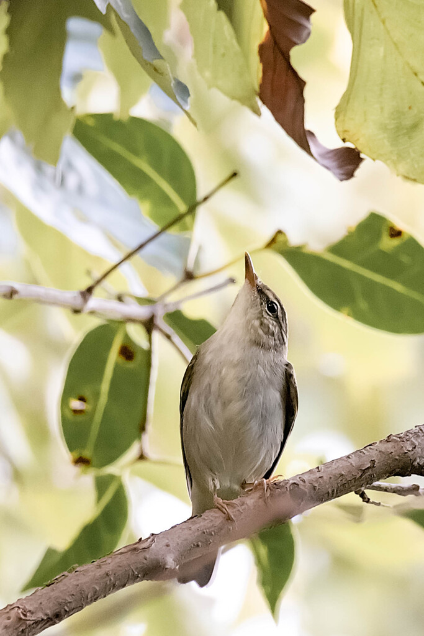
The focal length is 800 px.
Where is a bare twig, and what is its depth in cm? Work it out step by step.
Position in the image: (156, 234)
Endpoints: (82, 294), (237, 173)
Size in pixels = sqrt((237 - 82)^2 + (294 - 173)^2) = 197 px
Actual size ≈ 6.6 cm
Depth = focal length * actual size / size in pixels = 800 * 6.6 / 197 = 26.8 cm
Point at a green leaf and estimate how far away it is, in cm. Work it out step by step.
Position in the image: (105, 396)
Endpoints: (94, 466), (116, 323)
Size in pixels = sqrt((116 - 94)^2 + (466 - 323)^2) = 145 px
Actual size ≈ 4.6 cm
Depth = focal length * actual size / size in pixels = 800 * 4.6 / 145 = 25.4 cm
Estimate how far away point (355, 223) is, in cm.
28.0
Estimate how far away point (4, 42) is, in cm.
26.2
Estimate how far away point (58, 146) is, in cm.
26.4
